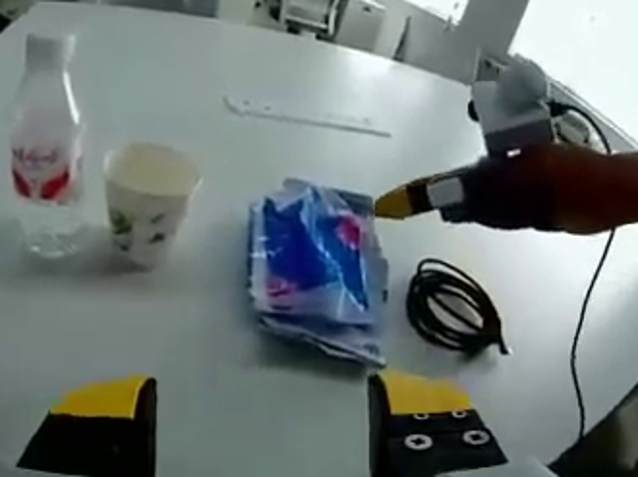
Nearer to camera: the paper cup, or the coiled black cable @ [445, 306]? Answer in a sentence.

The paper cup is in front.

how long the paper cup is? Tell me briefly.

Around 3.8 inches long.

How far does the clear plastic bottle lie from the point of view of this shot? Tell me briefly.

About 9.0 inches from the camera.

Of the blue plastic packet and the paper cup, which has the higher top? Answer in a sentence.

The paper cup is taller.

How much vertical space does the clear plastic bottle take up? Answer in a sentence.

It's 6.5 inches tall.

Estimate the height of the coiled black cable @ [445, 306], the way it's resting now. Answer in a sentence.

It stands 0.7 inches high.

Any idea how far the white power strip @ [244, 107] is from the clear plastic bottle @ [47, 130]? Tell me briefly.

About 16.1 inches, straight-line.

